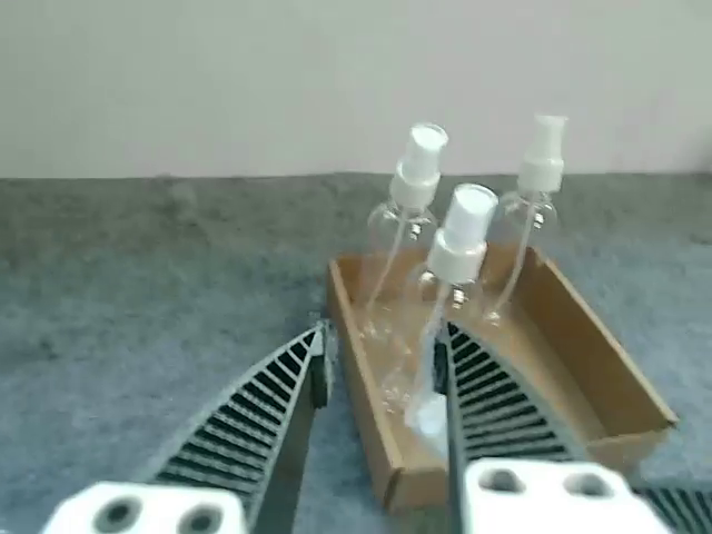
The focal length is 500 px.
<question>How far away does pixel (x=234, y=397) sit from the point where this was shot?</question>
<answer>4.0 inches</answer>
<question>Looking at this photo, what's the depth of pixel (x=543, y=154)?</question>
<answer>10.9 inches</answer>
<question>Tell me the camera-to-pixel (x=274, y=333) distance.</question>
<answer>12.7 inches</answer>
